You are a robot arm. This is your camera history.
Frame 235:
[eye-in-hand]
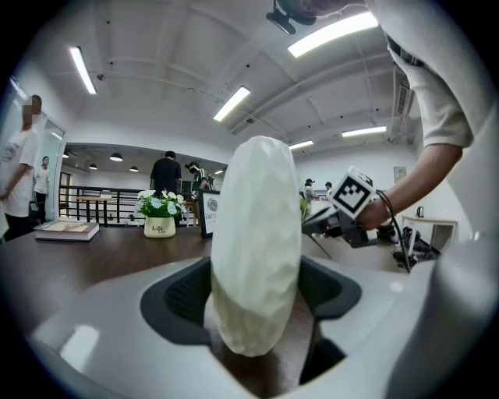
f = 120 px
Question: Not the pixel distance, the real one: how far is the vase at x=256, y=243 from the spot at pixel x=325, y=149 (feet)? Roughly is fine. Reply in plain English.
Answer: I'd say 17 feet.

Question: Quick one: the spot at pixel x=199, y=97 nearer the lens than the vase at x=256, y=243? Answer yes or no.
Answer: No.

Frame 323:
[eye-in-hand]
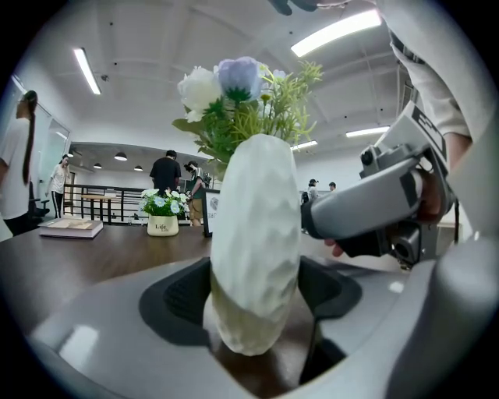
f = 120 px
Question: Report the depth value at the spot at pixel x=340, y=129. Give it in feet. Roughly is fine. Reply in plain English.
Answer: It's 9 feet away.

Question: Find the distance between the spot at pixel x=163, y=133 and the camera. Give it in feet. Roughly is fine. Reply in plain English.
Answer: About 9 feet from the camera.

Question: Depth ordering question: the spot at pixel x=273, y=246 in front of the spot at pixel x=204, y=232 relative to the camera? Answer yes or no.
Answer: Yes.

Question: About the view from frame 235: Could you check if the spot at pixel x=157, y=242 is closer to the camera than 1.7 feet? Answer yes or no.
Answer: Yes.

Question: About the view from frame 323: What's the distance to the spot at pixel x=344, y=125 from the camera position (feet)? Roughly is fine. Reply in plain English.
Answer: Close to 8 feet.

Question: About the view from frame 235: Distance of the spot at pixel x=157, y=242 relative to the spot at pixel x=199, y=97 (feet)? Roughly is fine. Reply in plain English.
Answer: roughly 12 feet

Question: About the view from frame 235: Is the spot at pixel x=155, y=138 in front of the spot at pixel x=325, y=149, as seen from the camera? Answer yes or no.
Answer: Yes.

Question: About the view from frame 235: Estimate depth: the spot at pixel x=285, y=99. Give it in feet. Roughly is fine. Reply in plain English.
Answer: About 7 feet from the camera.

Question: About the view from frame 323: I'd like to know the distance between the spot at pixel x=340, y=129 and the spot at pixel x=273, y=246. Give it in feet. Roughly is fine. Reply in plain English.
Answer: Best guess: 14 feet.

